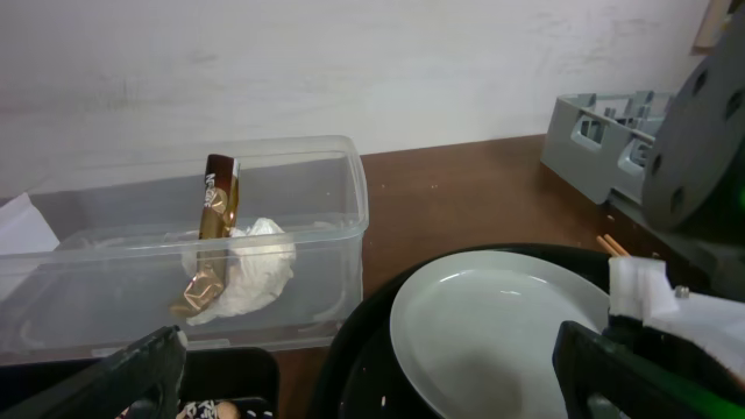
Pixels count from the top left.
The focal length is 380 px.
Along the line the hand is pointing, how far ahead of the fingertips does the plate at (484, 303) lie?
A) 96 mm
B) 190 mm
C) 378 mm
B
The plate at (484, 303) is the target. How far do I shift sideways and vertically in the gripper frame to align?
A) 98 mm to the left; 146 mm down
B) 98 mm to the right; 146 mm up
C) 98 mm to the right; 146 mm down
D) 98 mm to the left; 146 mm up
C
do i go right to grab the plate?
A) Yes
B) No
A
